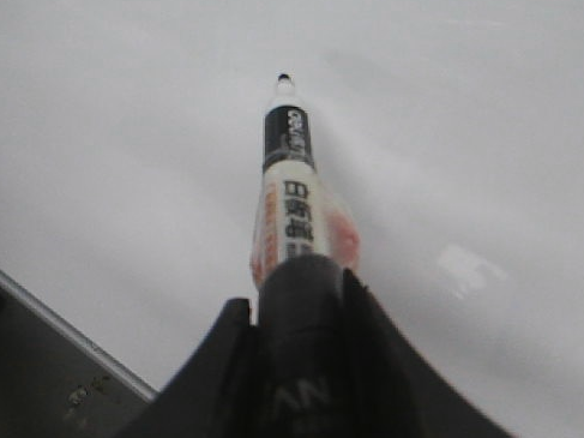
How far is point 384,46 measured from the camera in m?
0.22

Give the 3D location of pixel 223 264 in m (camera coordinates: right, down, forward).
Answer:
(-0.038, 0.025, 0.330)

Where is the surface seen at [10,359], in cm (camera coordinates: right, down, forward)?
(-55.3, 27.4, 119.0)

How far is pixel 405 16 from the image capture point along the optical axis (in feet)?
0.68

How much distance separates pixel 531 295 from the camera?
0.23 m

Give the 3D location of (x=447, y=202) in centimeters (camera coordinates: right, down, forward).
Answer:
(6.1, -0.7, 23.2)

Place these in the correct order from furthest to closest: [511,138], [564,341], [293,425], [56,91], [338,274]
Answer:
[56,91]
[564,341]
[511,138]
[338,274]
[293,425]

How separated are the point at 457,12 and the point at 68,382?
1.15 meters

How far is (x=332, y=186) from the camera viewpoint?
0.26m

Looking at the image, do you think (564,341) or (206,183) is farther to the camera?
(206,183)

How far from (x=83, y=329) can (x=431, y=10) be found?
36.2 centimetres

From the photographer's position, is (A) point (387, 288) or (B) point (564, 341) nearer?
(B) point (564, 341)

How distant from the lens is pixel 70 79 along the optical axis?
32.8 centimetres

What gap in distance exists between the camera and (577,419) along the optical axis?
247 mm

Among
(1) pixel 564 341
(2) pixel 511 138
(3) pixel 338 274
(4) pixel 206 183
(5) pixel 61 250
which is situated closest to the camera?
(3) pixel 338 274

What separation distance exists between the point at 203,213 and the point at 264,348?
23.1cm

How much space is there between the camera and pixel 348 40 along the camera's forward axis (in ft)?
0.73

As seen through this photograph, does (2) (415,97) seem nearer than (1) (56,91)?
Yes

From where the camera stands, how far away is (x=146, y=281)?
380 mm

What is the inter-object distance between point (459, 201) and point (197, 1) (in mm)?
142

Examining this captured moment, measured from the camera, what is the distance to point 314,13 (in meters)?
0.23

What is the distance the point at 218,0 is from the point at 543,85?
13.8 cm

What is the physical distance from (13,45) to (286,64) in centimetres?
19.0
